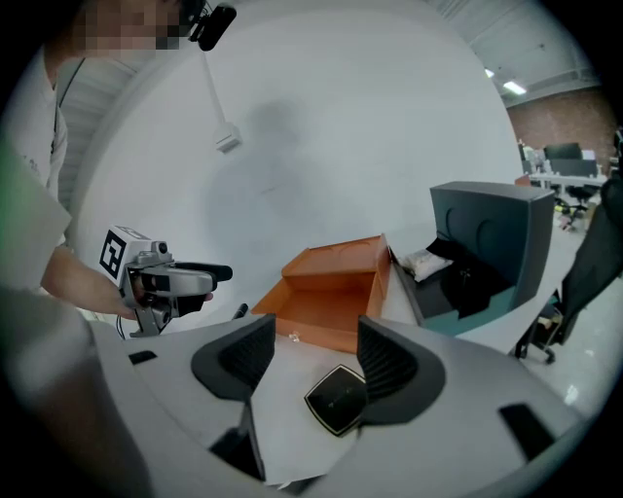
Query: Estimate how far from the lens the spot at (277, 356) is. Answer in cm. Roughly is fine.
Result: I'd say 22 cm.
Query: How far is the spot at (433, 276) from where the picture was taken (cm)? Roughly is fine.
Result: The spot at (433, 276) sits about 23 cm away.
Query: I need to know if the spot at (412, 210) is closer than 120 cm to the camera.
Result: yep
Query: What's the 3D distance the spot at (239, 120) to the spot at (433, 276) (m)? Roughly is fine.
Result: Best guess: 0.77 m.
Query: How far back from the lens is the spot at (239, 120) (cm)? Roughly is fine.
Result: About 43 cm.
